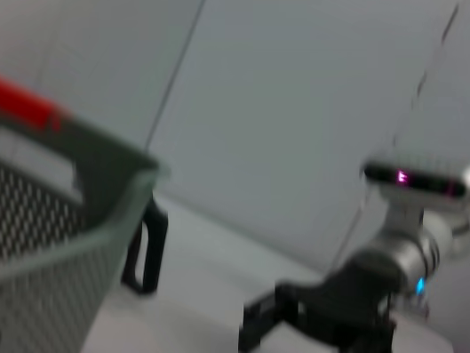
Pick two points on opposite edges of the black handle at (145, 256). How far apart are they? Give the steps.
True span ~ 9.7 cm
Edges: (137, 293), (158, 206)
Span in the image = sqrt((158 - 137)**2 + (293 - 206)**2) = 89 px
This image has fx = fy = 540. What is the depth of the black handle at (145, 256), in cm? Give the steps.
Depth = focal length * true span / span in the image = 540 * 9.7 / 89 = 58.9 cm
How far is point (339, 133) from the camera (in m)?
0.90
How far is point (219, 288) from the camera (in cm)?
66.2
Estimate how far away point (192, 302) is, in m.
0.60
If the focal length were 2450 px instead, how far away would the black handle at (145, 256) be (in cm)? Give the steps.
Depth = focal length * true span / span in the image = 2450 * 9.7 / 89 = 267.0 cm
